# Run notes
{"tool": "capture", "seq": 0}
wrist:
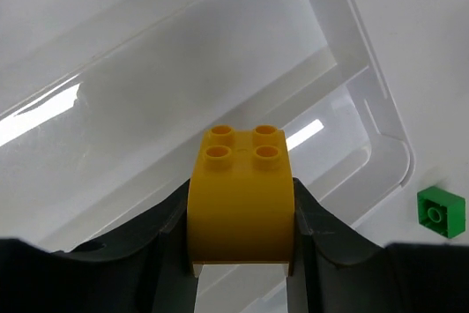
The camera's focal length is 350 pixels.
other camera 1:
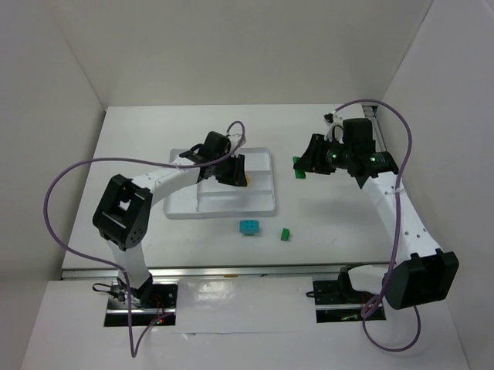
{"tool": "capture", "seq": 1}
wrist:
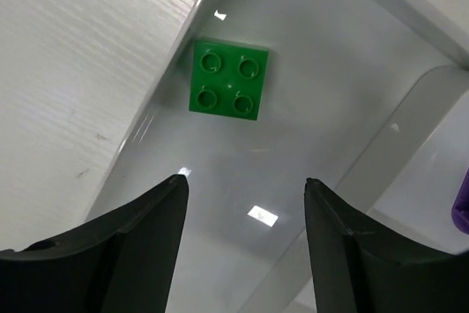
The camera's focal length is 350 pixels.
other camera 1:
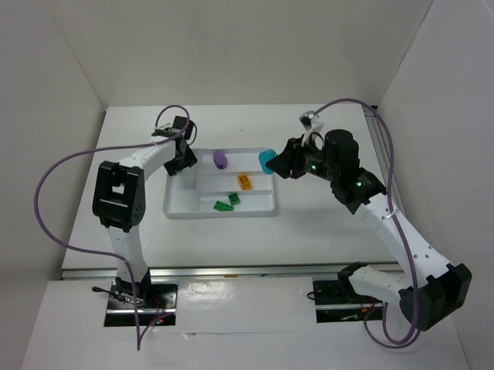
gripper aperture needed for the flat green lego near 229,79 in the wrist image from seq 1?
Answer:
roughly 3.1 centimetres
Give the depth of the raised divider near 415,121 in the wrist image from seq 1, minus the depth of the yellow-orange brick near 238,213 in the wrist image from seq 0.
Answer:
5.4 centimetres
